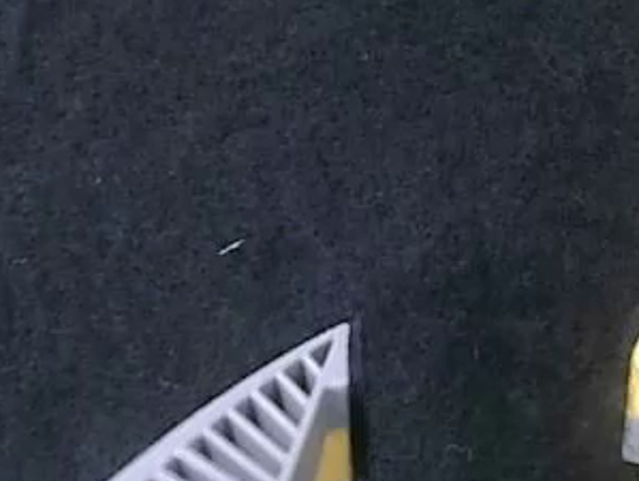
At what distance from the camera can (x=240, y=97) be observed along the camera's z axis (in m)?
0.174

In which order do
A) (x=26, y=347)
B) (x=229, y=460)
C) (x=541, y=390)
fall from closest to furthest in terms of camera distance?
(x=229, y=460)
(x=541, y=390)
(x=26, y=347)

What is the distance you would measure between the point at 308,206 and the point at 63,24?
62 millimetres

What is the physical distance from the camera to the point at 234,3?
0.592 feet

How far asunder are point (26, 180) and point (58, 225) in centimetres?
1.1

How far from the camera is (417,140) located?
6.48 inches

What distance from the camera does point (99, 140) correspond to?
178 mm

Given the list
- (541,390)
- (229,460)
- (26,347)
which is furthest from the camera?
(26,347)

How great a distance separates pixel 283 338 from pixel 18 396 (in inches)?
1.75

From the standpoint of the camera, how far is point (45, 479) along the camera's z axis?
0.527ft

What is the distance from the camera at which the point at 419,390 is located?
0.499 feet

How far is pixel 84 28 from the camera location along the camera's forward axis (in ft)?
0.609

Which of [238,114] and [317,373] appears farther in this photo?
[238,114]

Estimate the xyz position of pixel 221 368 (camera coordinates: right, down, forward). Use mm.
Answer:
(-16, 21, 160)

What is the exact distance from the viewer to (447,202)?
160mm

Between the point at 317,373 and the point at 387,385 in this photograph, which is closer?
the point at 317,373

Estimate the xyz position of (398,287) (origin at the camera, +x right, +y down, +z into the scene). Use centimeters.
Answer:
(1.3, 0.8, 15.8)

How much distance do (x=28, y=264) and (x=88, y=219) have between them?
0.012 metres

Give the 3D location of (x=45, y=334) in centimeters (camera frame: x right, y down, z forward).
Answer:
(-4.5, 1.5, 16.8)

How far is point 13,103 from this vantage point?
184 mm

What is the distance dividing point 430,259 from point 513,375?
23 millimetres

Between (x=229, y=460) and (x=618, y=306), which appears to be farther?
(x=618, y=306)

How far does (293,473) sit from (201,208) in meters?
0.073
